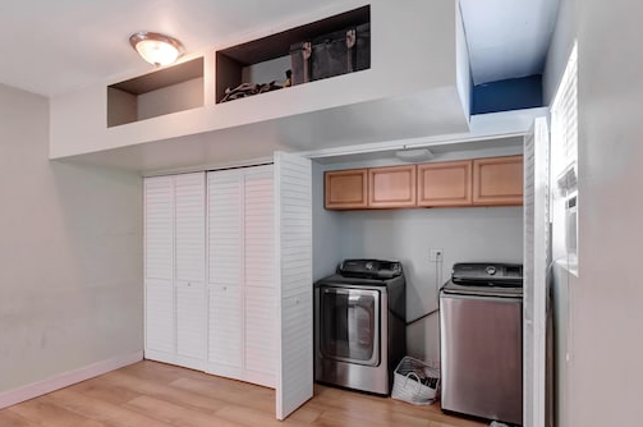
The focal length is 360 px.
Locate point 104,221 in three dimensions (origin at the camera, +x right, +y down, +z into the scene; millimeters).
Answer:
(-2215, 88, 3639)

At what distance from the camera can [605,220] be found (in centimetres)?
110

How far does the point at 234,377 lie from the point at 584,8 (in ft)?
11.7

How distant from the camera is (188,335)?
3.67m

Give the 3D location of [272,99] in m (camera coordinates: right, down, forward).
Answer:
(-0.28, -0.66, 2.09)

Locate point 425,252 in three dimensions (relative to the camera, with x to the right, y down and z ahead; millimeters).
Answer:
(980, 372, 3383)

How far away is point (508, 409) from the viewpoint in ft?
8.16

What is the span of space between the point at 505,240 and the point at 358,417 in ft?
6.21

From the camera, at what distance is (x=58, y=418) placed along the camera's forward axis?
2.68 meters

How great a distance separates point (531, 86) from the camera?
9.35 feet

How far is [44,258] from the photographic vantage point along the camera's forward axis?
316cm

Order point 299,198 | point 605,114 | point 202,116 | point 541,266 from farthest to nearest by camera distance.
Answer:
point 299,198 → point 202,116 → point 541,266 → point 605,114

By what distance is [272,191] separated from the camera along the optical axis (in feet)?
10.7

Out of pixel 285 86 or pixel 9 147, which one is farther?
pixel 9 147

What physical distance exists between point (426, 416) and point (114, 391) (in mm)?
2664

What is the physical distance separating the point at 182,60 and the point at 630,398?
277 centimetres

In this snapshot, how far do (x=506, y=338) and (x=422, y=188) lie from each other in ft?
4.28

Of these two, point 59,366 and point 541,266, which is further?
point 59,366

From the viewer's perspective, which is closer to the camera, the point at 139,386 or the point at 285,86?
the point at 285,86

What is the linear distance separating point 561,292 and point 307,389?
6.68 feet

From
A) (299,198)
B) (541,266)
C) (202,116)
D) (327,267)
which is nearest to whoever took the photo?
(541,266)

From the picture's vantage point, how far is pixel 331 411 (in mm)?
2765

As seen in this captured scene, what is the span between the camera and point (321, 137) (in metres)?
2.54
